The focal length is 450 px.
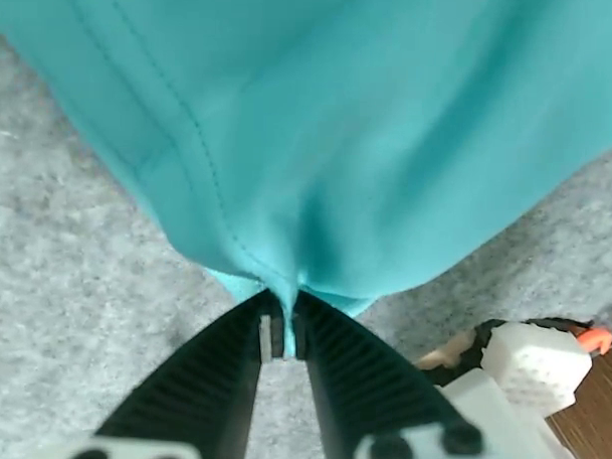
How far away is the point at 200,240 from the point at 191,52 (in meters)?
0.04

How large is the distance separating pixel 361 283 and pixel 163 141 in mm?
71

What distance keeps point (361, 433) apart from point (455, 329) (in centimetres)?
11.9

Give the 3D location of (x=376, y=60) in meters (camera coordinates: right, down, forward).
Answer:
(0.017, -0.041, 0.111)

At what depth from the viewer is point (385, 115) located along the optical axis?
0.12m

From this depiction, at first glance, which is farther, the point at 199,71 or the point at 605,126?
the point at 605,126

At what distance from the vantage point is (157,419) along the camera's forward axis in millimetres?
83

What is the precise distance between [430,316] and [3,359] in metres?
0.15

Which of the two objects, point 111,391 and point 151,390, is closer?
point 151,390

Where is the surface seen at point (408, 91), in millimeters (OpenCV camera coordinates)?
(26, -35, 116)

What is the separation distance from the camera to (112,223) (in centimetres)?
11.8

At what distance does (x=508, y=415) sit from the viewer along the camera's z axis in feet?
0.60

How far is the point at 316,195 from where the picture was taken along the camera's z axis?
123 millimetres

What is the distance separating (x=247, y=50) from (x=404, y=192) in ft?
0.19

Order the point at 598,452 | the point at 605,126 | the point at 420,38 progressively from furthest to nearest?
the point at 598,452, the point at 605,126, the point at 420,38

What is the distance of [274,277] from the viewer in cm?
12.6

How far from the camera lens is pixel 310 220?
0.13 metres

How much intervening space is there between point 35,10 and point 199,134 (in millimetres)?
38

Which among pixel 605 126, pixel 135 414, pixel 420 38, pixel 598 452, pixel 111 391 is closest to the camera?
pixel 135 414

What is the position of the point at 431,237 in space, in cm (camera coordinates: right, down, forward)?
(3.8, 0.2, 13.7)

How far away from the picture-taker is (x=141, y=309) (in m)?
0.14

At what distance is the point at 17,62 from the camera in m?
0.09
